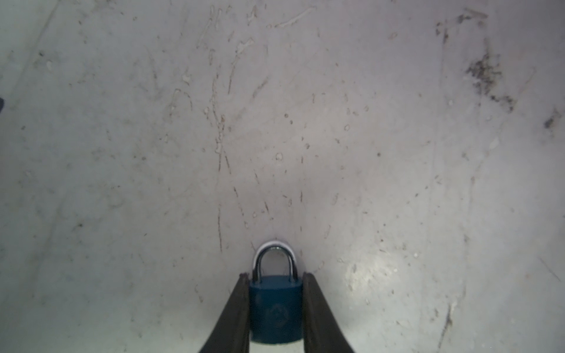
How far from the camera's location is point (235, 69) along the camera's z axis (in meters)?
0.096

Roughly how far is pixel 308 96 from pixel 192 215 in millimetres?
79

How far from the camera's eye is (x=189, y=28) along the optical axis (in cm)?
9.7

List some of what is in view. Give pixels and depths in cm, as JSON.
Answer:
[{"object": "marble table", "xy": [305, 122], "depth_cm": 9.6}, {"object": "blue padlock", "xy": [275, 309], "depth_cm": 8.2}]

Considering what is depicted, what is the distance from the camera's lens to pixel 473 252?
93 millimetres

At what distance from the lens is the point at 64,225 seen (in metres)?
0.103

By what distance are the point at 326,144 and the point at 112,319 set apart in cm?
13.9

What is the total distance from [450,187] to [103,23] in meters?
0.185

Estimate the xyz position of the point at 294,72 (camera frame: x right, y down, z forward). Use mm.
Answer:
(8, -45, 95)

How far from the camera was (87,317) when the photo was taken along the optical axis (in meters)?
0.104

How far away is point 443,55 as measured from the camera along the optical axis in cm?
9.2

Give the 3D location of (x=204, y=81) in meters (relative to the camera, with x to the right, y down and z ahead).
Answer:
(-0.036, -0.042, 0.097)

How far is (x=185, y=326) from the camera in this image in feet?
0.333

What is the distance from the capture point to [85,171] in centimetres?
10.2

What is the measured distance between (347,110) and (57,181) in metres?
0.151
